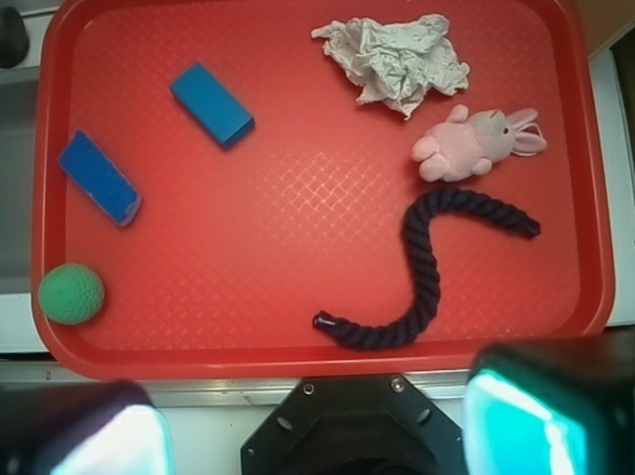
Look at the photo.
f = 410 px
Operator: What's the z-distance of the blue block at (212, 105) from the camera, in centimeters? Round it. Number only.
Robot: 29
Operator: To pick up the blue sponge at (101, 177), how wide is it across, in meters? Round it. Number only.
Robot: 0.03
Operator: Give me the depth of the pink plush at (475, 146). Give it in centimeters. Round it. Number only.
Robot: 27
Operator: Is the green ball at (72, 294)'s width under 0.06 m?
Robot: yes
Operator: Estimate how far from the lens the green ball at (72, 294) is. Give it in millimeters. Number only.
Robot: 267
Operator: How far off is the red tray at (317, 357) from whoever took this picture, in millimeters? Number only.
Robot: 280
